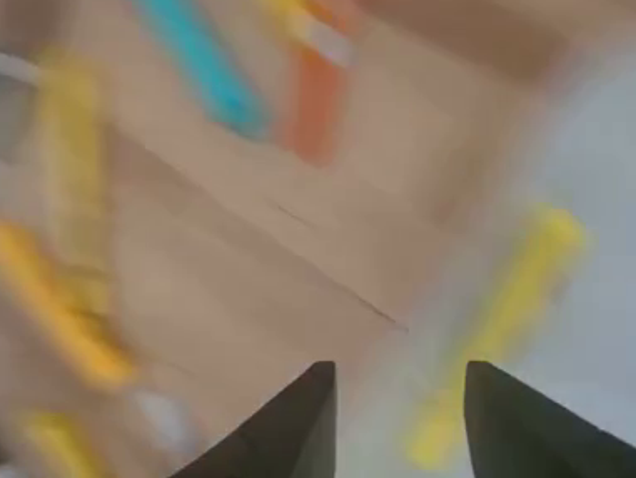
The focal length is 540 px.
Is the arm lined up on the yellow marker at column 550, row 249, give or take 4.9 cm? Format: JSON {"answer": false}
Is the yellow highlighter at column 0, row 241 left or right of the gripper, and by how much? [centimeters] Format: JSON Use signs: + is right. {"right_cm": -22.1}
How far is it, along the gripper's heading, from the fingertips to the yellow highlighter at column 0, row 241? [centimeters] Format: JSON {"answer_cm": 21.4}
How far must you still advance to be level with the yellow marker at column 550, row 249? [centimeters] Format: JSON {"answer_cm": 13.1}
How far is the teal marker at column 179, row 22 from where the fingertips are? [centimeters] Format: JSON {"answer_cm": 25.3}
